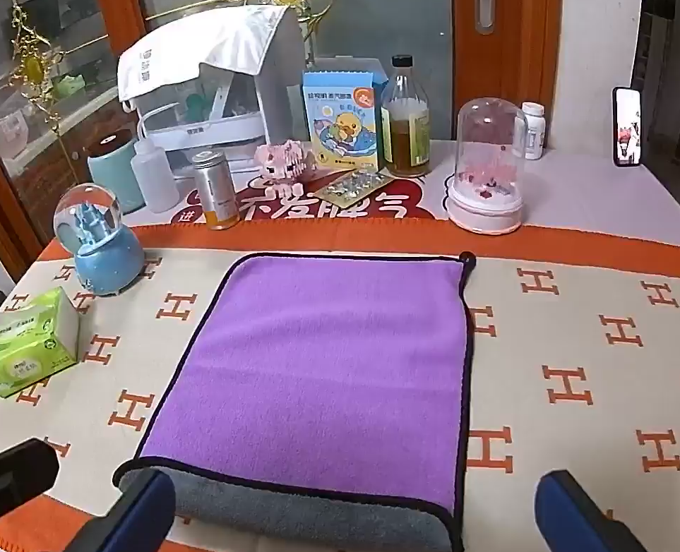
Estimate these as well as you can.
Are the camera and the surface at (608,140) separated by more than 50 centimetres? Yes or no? Yes
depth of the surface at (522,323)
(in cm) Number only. 43.0
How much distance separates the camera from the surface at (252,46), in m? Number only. 0.601
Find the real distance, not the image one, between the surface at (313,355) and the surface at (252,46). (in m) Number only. 0.491
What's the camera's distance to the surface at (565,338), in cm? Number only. 40.8
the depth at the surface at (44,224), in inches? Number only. 48.6
